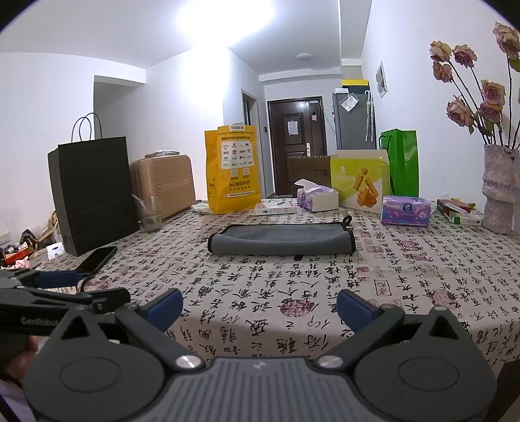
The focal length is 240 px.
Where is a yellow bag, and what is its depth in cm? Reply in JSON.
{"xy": [231, 170], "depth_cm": 79.7}
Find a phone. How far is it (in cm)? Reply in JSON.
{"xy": [100, 257], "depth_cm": 50.3}
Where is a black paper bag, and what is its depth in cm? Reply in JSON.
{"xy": [91, 183], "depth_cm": 56.2}
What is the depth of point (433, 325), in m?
0.064
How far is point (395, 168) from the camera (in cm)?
67.3
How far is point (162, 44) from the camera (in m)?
2.358
